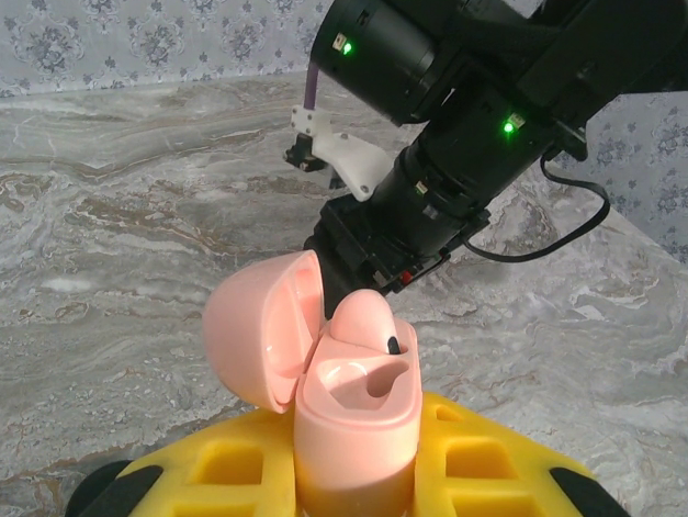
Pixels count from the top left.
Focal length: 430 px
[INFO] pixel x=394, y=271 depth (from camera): 25.1 cm.
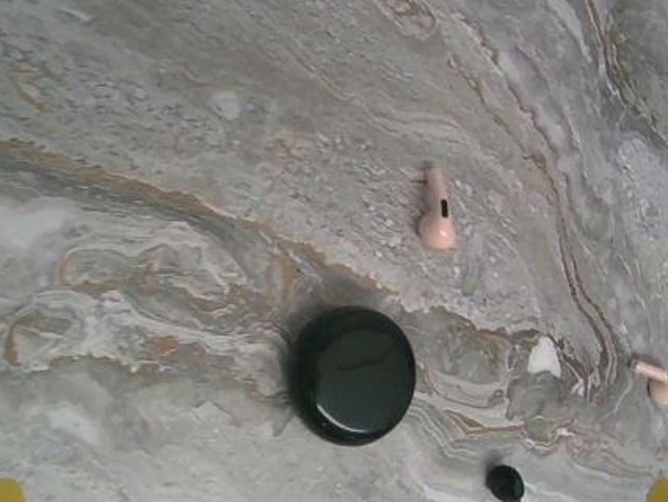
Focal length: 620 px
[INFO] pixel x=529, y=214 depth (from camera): 28.3 cm.
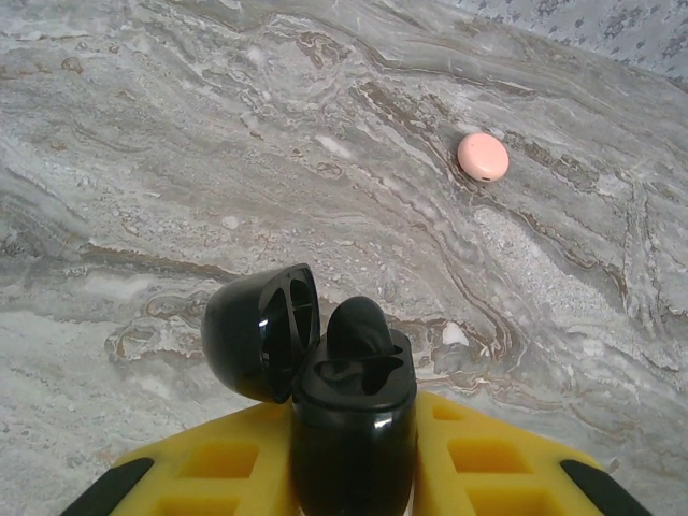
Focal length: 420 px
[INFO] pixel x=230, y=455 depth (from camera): 6.7 cm.
